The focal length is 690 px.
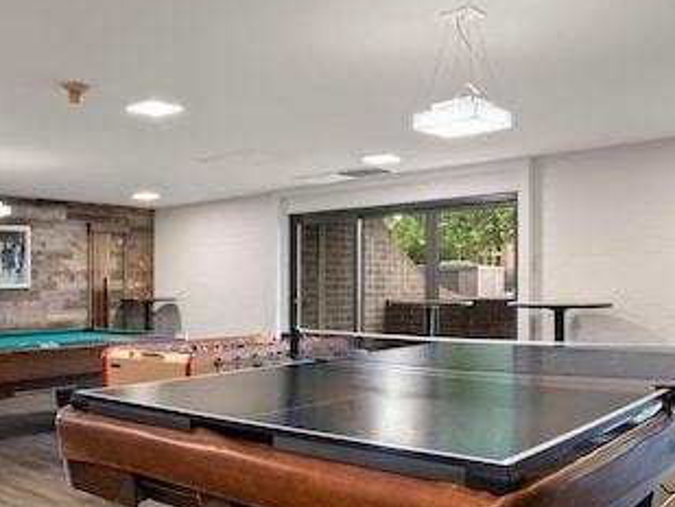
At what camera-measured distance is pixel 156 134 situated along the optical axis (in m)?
4.99

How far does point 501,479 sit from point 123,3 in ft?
7.62

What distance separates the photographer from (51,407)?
6.72m

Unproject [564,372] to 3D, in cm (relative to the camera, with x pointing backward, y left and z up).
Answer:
(-277, -86, -47)

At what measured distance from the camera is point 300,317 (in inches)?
324

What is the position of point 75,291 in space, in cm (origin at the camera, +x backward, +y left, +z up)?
(-847, 339, -49)

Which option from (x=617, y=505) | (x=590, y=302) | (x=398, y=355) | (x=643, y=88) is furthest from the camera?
(x=590, y=302)

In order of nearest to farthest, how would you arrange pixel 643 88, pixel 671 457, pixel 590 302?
pixel 671 457
pixel 643 88
pixel 590 302

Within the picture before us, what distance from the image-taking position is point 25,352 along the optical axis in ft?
16.4

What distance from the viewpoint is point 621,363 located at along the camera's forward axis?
306cm

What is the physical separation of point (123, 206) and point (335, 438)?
8.35 m

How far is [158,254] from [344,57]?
6.59 metres

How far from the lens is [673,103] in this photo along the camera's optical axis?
185 inches

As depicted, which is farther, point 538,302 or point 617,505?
point 538,302

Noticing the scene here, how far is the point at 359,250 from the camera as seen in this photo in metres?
7.96

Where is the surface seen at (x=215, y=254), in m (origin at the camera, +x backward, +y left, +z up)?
(-8.81, 1.61, -0.02)

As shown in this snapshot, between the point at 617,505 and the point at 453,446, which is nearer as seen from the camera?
the point at 453,446

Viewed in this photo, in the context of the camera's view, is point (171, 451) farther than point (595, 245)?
No

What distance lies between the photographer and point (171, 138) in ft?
16.9

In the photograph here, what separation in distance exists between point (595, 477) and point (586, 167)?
200 inches

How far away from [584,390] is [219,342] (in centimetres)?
333

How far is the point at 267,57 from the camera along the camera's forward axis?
3.45 m

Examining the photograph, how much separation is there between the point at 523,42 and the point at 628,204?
304 cm
